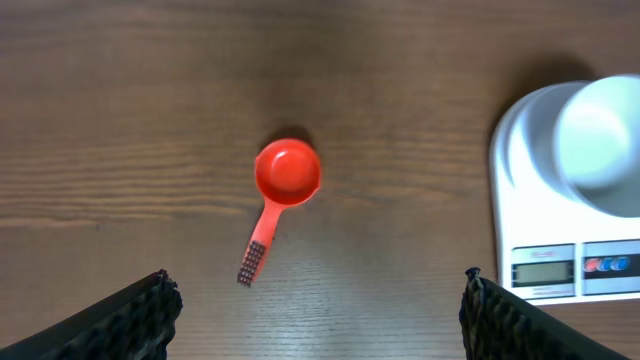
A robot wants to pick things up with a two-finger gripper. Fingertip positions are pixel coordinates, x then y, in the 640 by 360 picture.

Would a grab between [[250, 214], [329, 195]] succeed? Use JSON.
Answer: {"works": true}

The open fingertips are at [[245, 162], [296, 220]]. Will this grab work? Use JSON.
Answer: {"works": true}

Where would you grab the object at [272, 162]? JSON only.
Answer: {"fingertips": [[251, 182], [327, 189]]}

